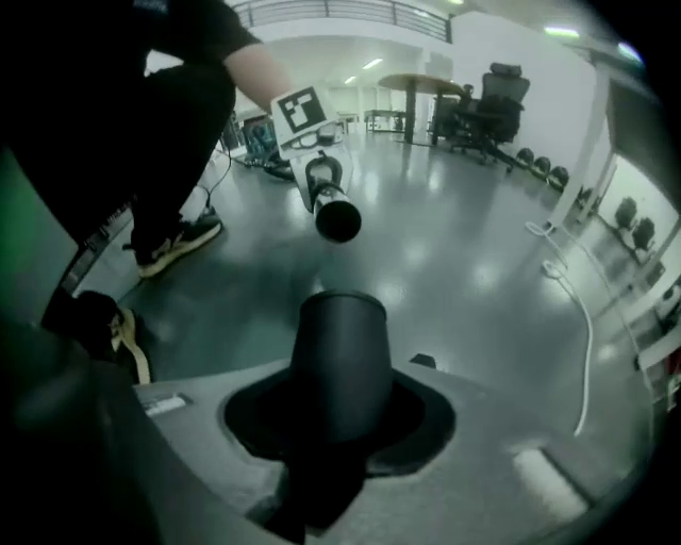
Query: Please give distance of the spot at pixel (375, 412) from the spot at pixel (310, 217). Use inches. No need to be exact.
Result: 17 inches
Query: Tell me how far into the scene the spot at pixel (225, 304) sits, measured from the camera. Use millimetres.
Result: 245 millimetres
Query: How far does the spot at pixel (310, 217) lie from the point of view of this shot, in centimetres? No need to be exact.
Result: 41 centimetres
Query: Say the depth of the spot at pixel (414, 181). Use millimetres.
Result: 563 millimetres
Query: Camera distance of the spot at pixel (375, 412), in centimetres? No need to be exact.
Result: 6 centimetres
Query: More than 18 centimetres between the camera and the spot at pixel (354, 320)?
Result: no
